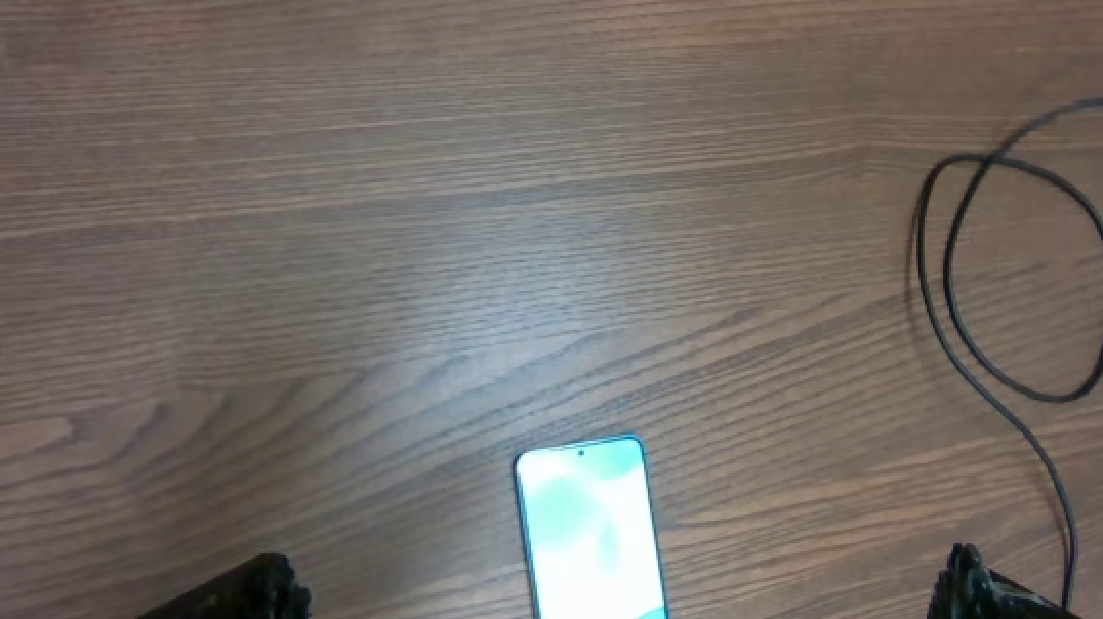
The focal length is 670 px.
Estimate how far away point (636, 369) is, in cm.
40.5
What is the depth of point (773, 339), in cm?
43.6
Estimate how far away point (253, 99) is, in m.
0.354
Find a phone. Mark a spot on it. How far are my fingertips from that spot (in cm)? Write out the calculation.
Where the fingertips would meet: at (619, 593), depth ≈ 9.5 cm
Phone: at (581, 480), depth ≈ 37.9 cm
Ahead = object depth - fingertip depth = 37.9 - 9.5 = 28.4 cm
Right of the fingertips ≈ -2.5 cm
Down from the fingertips ≈ 3.6 cm
Distance = √(ahead² + right² + down²) = √(28.4² + (-2.5)² + 3.6²) = 28.7 cm
